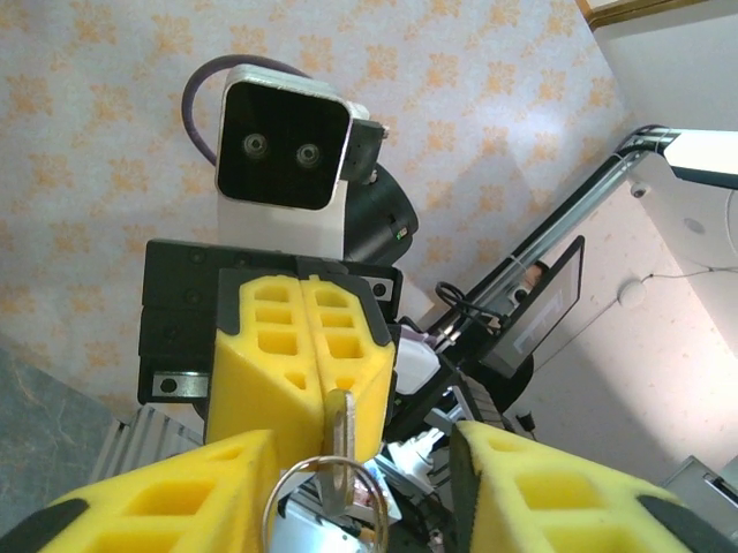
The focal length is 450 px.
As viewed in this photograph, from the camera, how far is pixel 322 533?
33.59 inches

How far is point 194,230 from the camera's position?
675mm

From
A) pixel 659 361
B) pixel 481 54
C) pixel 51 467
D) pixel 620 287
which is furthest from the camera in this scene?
pixel 659 361

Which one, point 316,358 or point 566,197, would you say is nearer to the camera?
point 316,358

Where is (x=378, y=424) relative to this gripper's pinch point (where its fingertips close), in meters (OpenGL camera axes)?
(0.003, -0.006, -0.031)

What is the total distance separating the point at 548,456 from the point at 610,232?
295.5 centimetres

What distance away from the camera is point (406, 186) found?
72.3 cm

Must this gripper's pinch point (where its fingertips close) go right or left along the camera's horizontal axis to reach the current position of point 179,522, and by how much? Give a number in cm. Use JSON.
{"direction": "left", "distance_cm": 2.5}

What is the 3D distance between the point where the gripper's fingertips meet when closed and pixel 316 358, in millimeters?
31

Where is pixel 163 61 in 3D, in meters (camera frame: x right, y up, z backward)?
(-0.263, 0.284, -0.591)

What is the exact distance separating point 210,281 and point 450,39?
0.64m

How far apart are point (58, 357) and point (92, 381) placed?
0.205ft

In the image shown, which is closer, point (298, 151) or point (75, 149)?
point (298, 151)

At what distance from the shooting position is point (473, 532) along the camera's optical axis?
74 millimetres

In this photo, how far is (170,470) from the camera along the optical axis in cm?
7.2

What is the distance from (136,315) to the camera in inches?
27.40

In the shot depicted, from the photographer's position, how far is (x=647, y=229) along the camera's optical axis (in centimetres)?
270.4

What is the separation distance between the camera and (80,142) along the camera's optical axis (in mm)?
600

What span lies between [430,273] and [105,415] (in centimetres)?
55.4

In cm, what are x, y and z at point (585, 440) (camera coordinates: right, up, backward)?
(165.2, -121.6, -335.2)

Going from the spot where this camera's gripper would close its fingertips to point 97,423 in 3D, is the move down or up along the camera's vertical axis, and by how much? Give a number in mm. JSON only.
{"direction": "down", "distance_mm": 173}

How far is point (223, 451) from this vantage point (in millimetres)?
78

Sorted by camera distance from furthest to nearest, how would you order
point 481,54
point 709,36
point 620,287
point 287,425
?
point 620,287, point 709,36, point 481,54, point 287,425

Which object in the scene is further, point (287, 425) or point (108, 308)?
point (108, 308)

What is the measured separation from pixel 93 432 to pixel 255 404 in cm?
64.5

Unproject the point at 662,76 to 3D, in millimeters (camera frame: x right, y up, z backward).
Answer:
(1234, 830, -1853)

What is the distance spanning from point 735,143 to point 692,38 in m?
1.41
